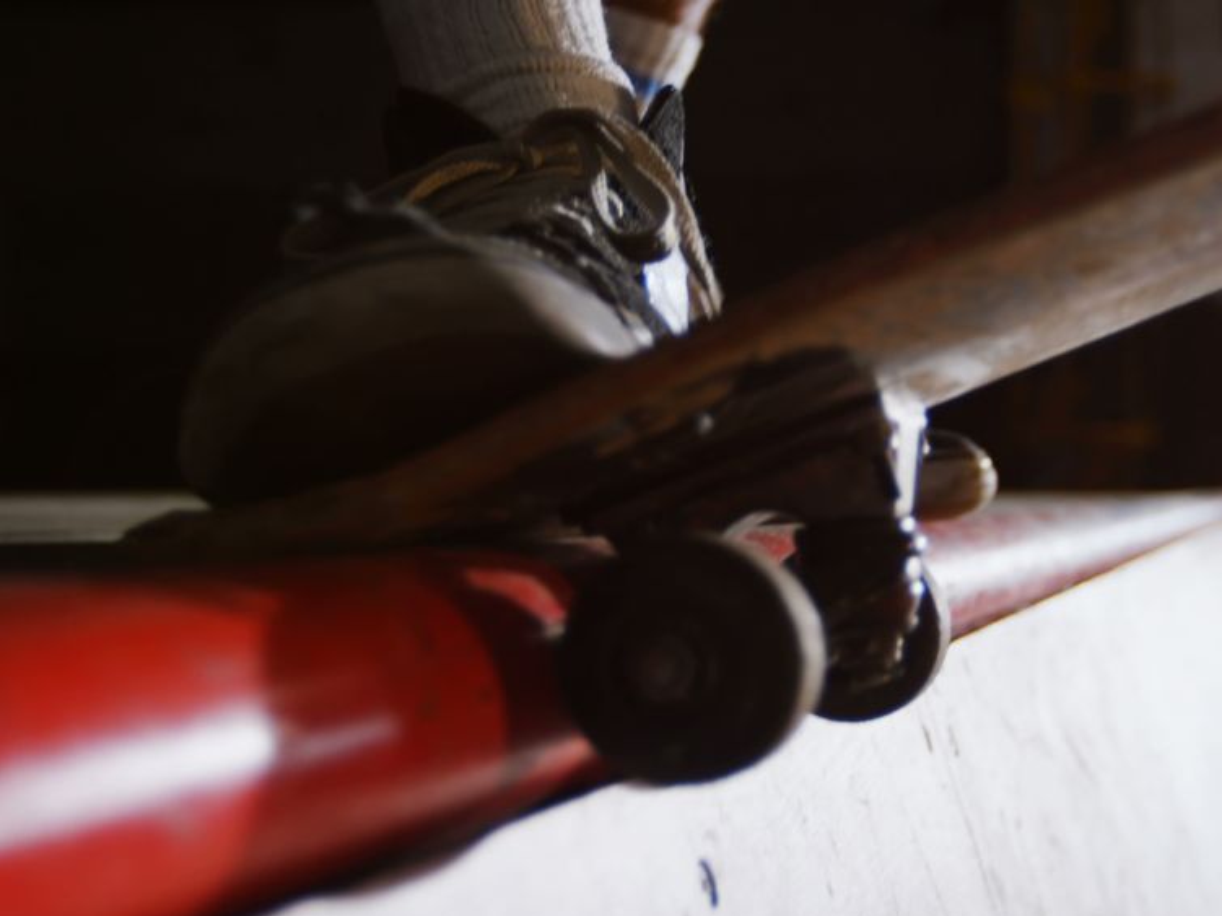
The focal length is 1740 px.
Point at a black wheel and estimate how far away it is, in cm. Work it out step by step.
Pixel: (690, 659)
Edges: (567, 698), (820, 620)
Span in pixels = sqrt((820 - 567)**2 + (698 - 620)**2) = 265 px
Actual span ~ 5.2 cm
Depth = focal length * actual span / span in pixels = 1740 * 5.2 / 265 = 34.1 cm
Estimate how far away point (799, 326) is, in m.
0.372
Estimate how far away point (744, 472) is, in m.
0.401
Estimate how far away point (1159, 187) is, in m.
0.361
